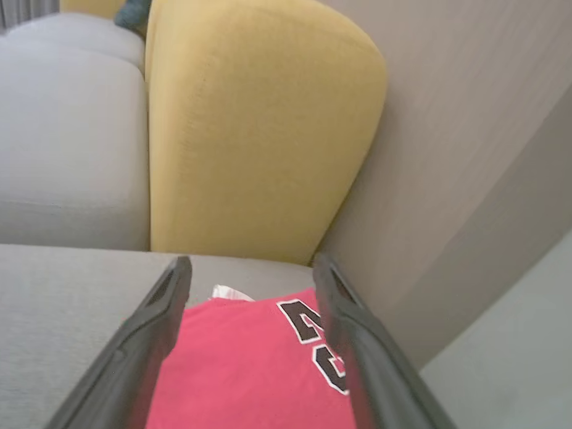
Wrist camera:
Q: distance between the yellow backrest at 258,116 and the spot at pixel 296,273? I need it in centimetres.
22.6
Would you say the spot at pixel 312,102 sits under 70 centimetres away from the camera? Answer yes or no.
yes
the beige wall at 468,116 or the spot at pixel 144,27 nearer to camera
beige wall at 468,116
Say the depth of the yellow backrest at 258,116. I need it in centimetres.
39.6
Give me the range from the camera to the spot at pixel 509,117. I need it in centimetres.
36.3
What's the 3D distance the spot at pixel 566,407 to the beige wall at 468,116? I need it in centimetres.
47.5
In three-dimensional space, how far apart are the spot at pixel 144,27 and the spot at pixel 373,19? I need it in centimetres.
185.7
